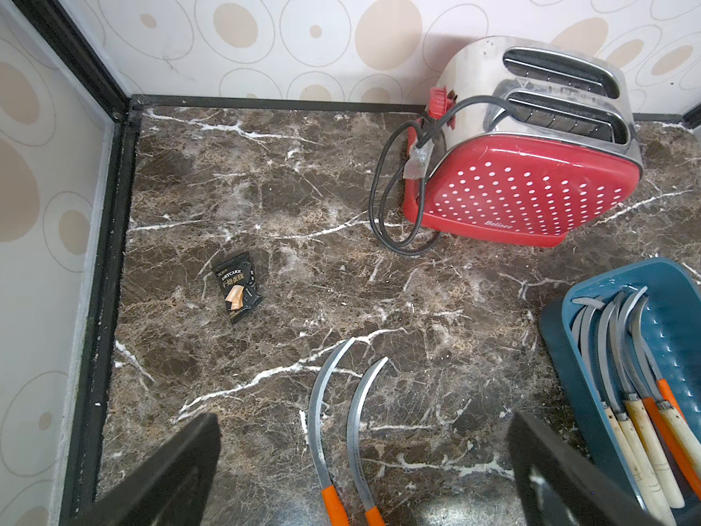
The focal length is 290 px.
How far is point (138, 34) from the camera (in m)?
0.41
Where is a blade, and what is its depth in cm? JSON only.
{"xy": [352, 431], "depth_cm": 38.0}
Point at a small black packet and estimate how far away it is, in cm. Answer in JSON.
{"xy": [235, 271], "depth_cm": 39.5}
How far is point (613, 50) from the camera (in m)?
0.53
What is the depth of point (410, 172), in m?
0.35
